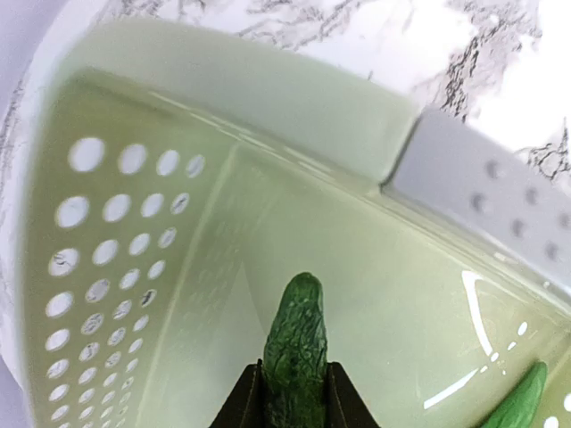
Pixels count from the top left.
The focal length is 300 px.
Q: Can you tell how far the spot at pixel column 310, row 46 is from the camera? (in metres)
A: 0.110 m
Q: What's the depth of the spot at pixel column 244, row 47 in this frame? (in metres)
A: 0.116 m
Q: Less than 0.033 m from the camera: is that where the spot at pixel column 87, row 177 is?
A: no
